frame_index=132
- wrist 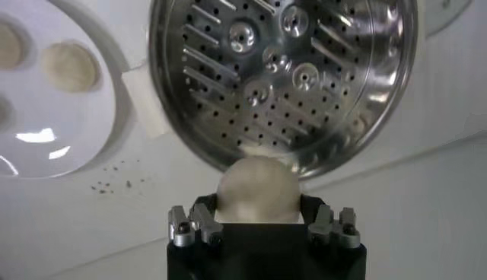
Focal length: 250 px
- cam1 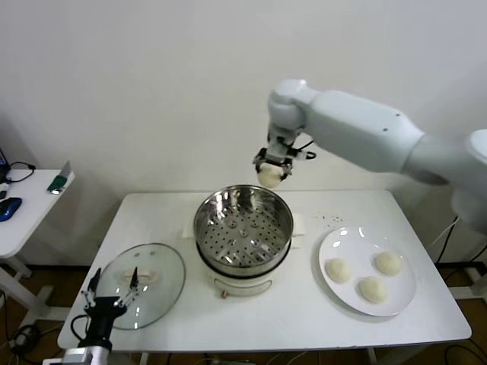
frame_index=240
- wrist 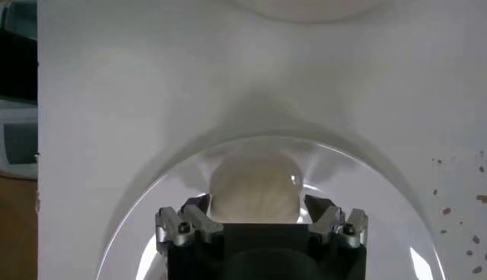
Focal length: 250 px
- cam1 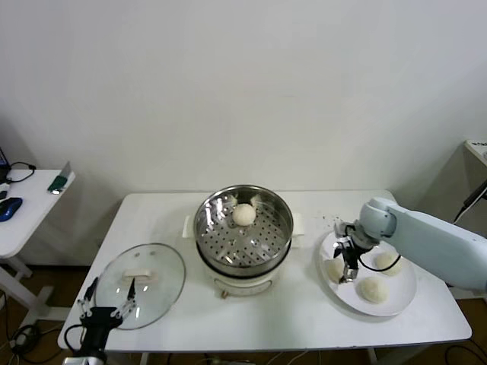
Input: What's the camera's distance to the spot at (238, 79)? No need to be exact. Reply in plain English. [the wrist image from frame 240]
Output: 256 mm from the camera.
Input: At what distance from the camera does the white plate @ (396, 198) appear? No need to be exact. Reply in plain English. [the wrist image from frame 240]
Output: The depth is 229 mm.
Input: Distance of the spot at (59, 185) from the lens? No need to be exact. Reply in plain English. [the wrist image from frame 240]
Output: 248 mm from the camera.
